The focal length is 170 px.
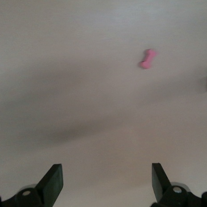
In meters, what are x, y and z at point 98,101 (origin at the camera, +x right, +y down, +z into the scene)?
(-0.008, -0.004, 0.321)

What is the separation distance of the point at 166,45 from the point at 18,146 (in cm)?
32.9

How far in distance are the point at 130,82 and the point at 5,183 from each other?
318 mm

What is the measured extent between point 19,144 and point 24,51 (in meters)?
0.170

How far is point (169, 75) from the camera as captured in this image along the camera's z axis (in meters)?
0.312

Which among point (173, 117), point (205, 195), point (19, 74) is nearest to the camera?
point (205, 195)

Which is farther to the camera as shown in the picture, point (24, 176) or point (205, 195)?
point (24, 176)

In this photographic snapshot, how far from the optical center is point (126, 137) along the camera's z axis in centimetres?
34.8

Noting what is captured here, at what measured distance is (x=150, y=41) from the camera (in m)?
0.291

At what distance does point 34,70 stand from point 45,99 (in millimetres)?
53

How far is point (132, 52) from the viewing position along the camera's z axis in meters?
0.296

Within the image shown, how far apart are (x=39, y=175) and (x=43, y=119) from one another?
4.89 inches

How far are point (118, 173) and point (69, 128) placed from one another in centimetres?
14.9

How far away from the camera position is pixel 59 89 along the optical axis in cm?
31.0

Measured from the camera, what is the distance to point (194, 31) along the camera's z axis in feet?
0.952

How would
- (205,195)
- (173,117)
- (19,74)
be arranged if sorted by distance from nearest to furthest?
1. (205,195)
2. (19,74)
3. (173,117)

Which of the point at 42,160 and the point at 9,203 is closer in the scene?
the point at 9,203

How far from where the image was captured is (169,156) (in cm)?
37.1

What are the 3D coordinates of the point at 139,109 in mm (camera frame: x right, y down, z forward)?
(71, 11, 331)

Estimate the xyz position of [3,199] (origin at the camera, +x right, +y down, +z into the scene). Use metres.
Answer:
(-0.205, 0.198, 0.371)

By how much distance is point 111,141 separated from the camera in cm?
34.9

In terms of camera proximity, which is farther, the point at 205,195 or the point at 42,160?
the point at 42,160

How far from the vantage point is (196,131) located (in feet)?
1.167
